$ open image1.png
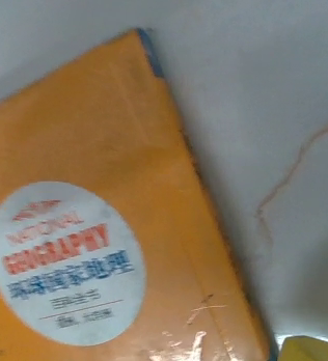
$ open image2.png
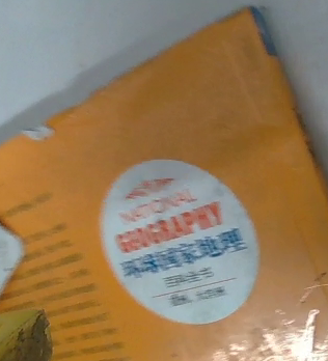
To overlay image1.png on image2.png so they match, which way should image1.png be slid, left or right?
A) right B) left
A
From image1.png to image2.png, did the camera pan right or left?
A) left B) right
A
